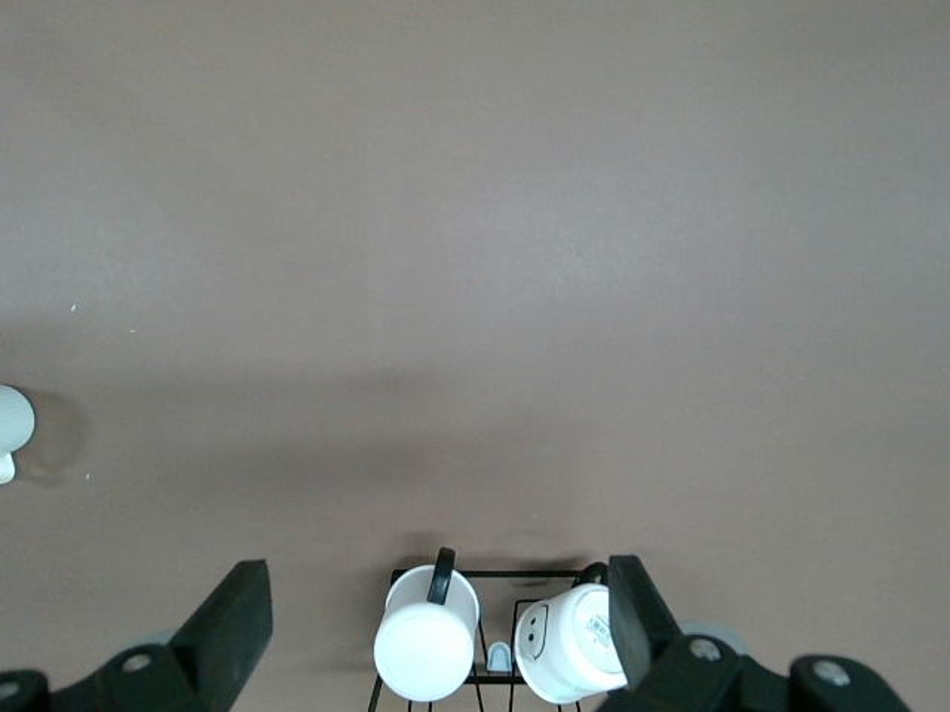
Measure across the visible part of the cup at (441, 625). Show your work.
Real span ≈ 7.9 cm
Endpoints: (383, 618), (473, 630)
Apparent span = √((473 − 383)² + (630 − 618)²) = 91 px
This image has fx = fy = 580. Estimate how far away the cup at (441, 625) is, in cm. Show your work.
Depth = focal length × real span ÷ apparent span = 580 × 7.9 ÷ 91 = 50.4 cm
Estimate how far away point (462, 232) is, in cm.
59.7
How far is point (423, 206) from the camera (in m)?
0.594
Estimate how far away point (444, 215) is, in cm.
59.5
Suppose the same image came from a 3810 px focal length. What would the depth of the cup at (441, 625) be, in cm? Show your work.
Depth = focal length × real span ÷ apparent span = 3810 × 7.9 ÷ 91 = 330.8 cm
